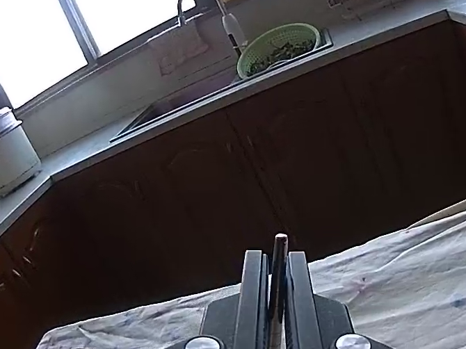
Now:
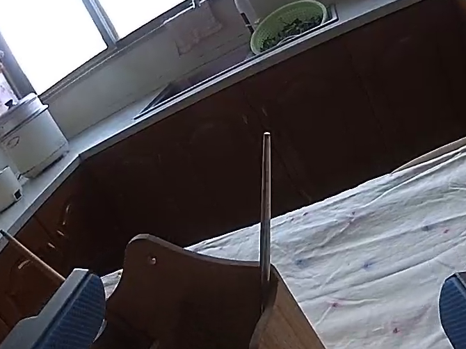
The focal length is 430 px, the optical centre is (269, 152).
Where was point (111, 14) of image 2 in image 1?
[93, 29]
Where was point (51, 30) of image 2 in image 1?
[31, 41]
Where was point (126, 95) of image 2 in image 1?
[103, 115]
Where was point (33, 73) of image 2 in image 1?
[9, 86]
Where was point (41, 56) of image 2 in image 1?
[17, 69]
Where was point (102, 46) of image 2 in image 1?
[82, 61]
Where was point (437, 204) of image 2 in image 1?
out of view
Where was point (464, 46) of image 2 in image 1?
out of view
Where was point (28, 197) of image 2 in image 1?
out of view
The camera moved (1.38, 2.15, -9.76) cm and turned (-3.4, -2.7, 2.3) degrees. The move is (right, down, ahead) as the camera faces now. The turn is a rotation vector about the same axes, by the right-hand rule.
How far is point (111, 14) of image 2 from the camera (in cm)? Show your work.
Match in image 1: (93, 29)
Lens distortion: too large to triangulate
Depth: about 206.8 cm
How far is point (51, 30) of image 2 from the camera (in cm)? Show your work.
Match in image 1: (31, 41)
Lens distortion: too large to triangulate
Depth: about 212.0 cm
